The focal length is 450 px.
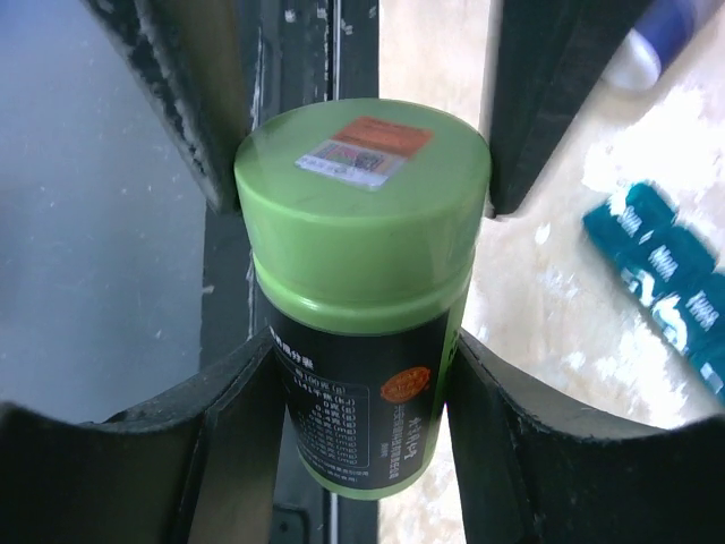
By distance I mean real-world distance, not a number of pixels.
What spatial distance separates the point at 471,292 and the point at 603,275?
7.6cm

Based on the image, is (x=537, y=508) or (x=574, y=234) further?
(x=574, y=234)

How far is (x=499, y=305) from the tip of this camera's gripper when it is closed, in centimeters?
15.0

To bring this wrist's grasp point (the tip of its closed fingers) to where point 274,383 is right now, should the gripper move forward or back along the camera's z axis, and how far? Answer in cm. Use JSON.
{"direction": "back", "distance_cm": 3.3}

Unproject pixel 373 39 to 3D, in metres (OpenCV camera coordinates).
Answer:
(0.001, -0.179, 0.331)

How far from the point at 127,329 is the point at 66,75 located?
0.948 feet

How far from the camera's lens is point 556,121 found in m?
0.07

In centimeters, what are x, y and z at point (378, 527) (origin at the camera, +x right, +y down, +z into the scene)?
(0.5, 16.5, 29.4)

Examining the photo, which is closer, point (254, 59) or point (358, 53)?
point (358, 53)

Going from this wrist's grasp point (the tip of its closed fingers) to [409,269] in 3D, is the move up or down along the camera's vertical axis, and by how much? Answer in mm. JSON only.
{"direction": "up", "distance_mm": 20}

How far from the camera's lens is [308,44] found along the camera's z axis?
0.35m

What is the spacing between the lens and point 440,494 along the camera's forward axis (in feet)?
0.92

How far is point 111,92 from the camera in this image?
16.98 inches

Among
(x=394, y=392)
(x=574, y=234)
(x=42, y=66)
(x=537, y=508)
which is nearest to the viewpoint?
(x=537, y=508)

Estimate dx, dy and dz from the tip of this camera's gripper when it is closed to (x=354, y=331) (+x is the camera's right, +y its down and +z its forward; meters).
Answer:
(-0.002, -0.008, -0.064)

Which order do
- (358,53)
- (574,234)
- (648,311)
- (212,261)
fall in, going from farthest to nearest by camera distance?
(212,261)
(358,53)
(574,234)
(648,311)

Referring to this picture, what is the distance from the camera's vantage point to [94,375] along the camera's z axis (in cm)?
40.2

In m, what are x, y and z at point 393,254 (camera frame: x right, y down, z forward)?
(0.004, -0.004, 0.074)

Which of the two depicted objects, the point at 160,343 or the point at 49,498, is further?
the point at 160,343

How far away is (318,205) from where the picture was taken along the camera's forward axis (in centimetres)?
7.2

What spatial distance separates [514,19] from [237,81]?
0.177 ft

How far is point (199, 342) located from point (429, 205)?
328 millimetres

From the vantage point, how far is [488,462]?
9.2cm

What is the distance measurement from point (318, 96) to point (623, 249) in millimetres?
239

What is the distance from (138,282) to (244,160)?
0.36 m

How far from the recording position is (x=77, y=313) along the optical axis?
0.42 metres

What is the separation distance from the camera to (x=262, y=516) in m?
0.11
